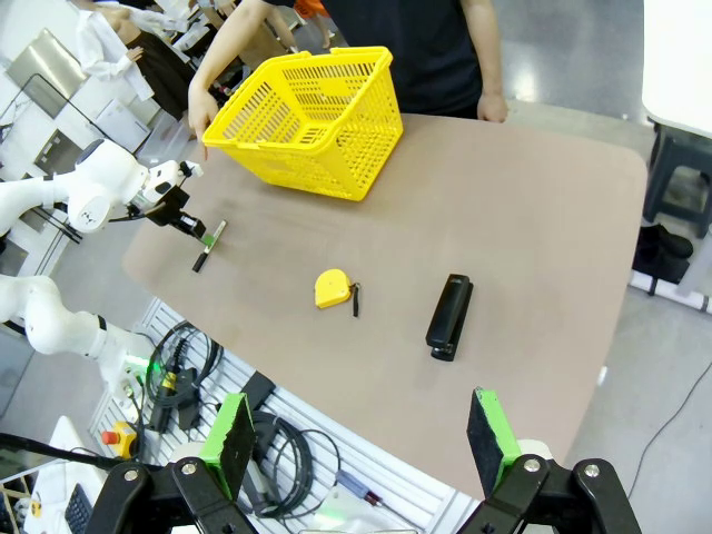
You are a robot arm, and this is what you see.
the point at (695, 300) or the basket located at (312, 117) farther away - The point at (695, 300).
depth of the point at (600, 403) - 113.8 centimetres.
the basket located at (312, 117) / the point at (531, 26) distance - 223.6 centimetres.
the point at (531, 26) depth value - 216.9 centimetres.
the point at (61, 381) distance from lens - 252.1 centimetres.
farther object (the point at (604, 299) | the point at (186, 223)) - The point at (186, 223).
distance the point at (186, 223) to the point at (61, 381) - 282.0 centimetres.
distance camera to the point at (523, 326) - 51.6 centimetres.
